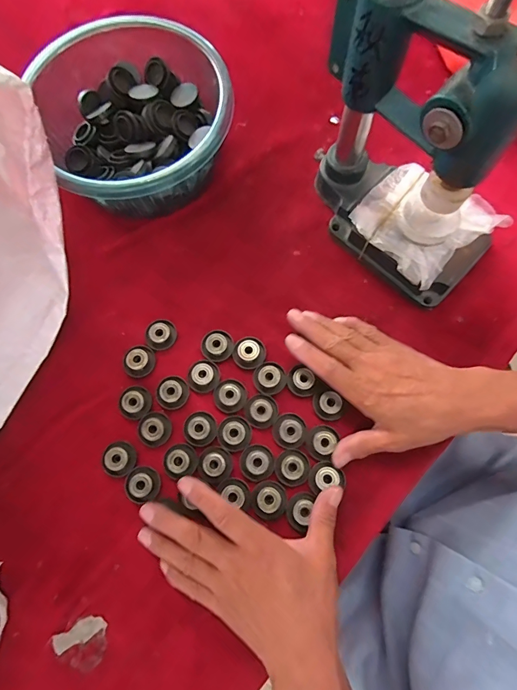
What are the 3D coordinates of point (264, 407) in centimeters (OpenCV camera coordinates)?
(0.6, 6.1, 37.1)

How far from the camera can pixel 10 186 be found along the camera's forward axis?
400 mm

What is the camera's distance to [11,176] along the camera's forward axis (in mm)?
395

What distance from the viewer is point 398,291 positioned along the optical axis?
0.408m

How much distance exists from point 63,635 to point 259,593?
0.613 ft

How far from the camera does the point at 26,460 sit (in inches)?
14.45

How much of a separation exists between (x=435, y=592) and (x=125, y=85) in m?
0.608

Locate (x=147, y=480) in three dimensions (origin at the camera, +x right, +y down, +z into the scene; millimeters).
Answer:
(-104, 127, 358)

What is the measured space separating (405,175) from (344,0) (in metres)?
0.178

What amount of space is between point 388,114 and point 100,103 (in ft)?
1.084

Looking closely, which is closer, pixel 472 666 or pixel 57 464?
pixel 472 666

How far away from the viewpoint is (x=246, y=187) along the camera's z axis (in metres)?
0.438

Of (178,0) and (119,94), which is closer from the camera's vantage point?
(119,94)

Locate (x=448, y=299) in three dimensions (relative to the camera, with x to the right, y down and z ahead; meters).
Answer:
(0.199, -0.047, 0.400)

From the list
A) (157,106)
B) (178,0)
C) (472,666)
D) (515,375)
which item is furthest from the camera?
(178,0)

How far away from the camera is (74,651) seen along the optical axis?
13.08 inches

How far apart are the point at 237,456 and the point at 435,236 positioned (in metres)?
0.289

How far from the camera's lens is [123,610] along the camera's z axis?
34.2 centimetres

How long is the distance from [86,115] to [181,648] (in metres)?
0.558

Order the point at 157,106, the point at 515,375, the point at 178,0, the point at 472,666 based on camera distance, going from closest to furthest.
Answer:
the point at 472,666, the point at 515,375, the point at 157,106, the point at 178,0

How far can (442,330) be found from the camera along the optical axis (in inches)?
15.76

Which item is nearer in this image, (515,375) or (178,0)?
(515,375)

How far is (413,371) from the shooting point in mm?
345
